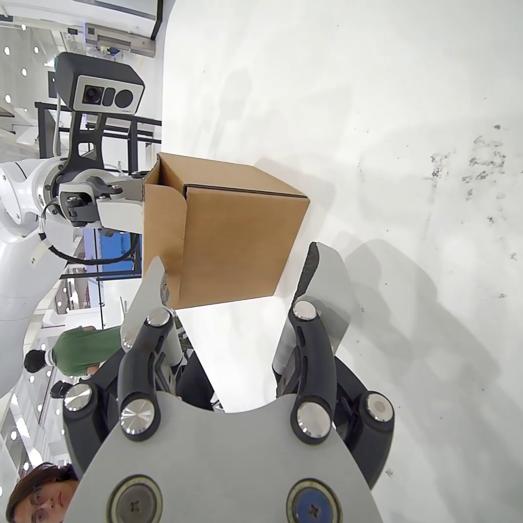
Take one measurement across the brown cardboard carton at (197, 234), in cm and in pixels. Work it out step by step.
Real span ~ 9.6 cm
Edge pixels: (143, 226), (291, 249)
Span in pixels = sqrt((291 - 143)**2 + (249 - 226)**2) = 150 px
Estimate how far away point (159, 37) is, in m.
3.217
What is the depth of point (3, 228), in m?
0.269
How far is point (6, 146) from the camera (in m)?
4.399
